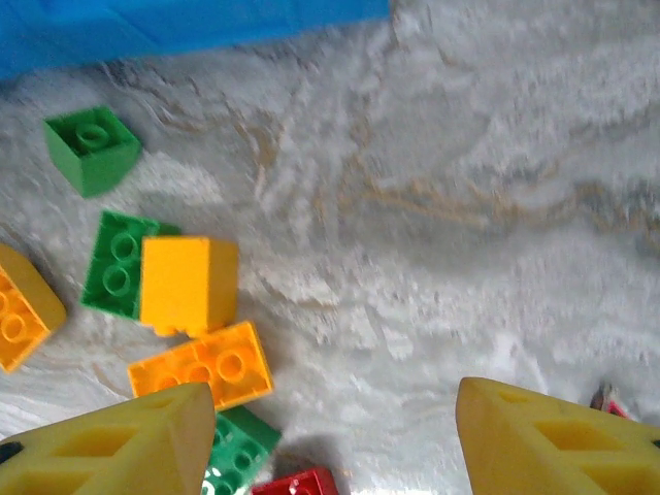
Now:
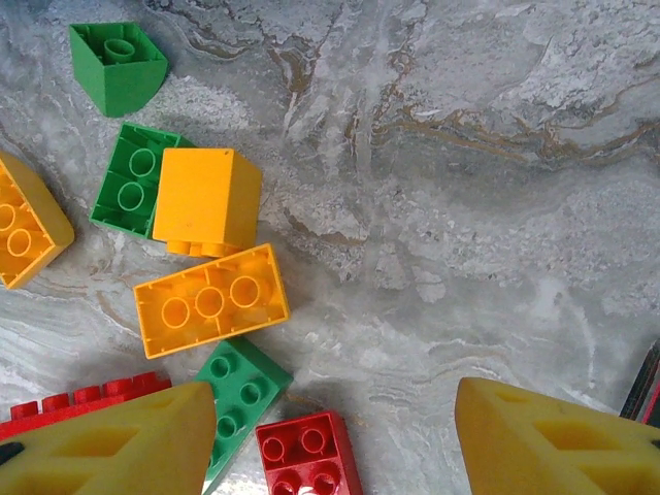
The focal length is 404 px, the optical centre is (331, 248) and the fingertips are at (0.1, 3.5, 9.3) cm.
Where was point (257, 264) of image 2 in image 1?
[240, 341]
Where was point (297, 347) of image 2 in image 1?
[283, 406]
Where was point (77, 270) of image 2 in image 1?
[71, 344]
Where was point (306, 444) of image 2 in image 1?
out of view
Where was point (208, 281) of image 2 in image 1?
[197, 357]
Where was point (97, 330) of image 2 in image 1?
[95, 400]
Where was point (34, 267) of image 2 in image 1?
[30, 352]
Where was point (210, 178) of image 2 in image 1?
[189, 266]
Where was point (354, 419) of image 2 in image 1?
[339, 469]
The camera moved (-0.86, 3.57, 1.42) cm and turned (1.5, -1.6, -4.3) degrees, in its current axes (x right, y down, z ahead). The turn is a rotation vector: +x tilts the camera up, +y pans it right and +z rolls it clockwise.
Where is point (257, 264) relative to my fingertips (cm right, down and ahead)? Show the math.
Match in image 1: (240, 341)
Lens distortion: small
Without the rotation = (240, 341) rotated by (-1.5, 1.6, 4.3) degrees = (244, 345)
Disparity in y = 345 - 264 = 81 px
Pixels from centre = 345 - 248 = 97 px
Depth = (focal length × move down - pixels from centre × move ahead) / disparity = (404 × 3.57 - 97 × 1.42) / 81 = (1442.28 - 137.74) / 81 = 1304.54 / 81 = 16.1 cm
Right of the camera = (x - centre x) × depth / focal length = (257 - 331) × 16.1 / 404 = -2.9 cm
Down from the camera = (y - centre y) × depth / focal length = (264 - 248) × 16.1 / 404 = 0.6 cm
Offset = (right, down, depth) - fingertips = (-2.9, 0.6, 16.1) - (0.1, 3.5, 9.3) = (-3.0, -2.9, 6.8) cm
Between the fingers? no
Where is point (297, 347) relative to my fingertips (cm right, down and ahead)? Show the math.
Match in image 1: (283, 406)
Lens distortion: small
Without the rotation = (283, 406) rotated by (-1.5, 1.6, 4.3) degrees = (282, 414)
Disparity in y = 414 - 347 = 67 px
Pixels from centre = 414 - 248 = 166 px
Depth = (focal length × move down - pixels from centre × move ahead) / disparity = (404 × 3.57 - 166 × 1.42) / 67 = (1442.28 - 235.72) / 67 = 1206.56 / 67 = 18.0 cm
Right of the camera = (x - centre x) × depth / focal length = (297 - 331) × 18.0 / 404 = -1.5 cm
Down from the camera = (y - centre y) × depth / focal length = (347 - 248) × 18.0 / 404 = 4.4 cm
Offset = (right, down, depth) - fingertips = (-1.5, 4.4, 18.0) - (0.1, 3.5, 9.3) = (-1.6, 0.9, 8.7) cm
Between the fingers? no
